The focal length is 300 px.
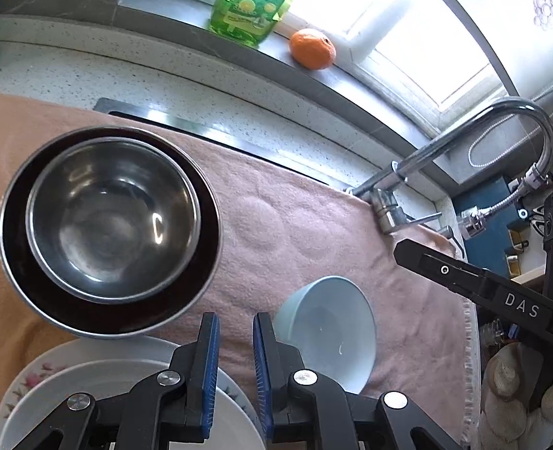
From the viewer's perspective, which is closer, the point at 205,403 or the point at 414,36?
the point at 205,403

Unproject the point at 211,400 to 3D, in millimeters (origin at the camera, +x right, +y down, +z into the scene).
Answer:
(-17, 49, 71)

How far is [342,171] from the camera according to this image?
500mm

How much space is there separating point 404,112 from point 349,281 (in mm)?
521

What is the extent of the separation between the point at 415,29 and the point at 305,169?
0.417 metres

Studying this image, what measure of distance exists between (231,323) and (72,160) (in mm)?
178

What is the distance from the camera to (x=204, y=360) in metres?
0.083

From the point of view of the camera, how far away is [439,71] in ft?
1.867

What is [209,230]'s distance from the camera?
0.619ft

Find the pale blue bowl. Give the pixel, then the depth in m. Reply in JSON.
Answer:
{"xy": [330, 334], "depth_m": 0.255}

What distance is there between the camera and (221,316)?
0.770 ft

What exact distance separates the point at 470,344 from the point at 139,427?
64.9cm

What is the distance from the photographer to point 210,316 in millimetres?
111

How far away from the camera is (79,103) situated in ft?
0.924

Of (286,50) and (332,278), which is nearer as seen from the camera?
(332,278)

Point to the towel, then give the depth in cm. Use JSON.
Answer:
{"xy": [290, 219], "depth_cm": 33.1}

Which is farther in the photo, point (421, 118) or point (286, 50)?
point (421, 118)

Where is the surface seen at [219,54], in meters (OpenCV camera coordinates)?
(-0.076, -0.253, 0.380)

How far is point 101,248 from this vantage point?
0.174m
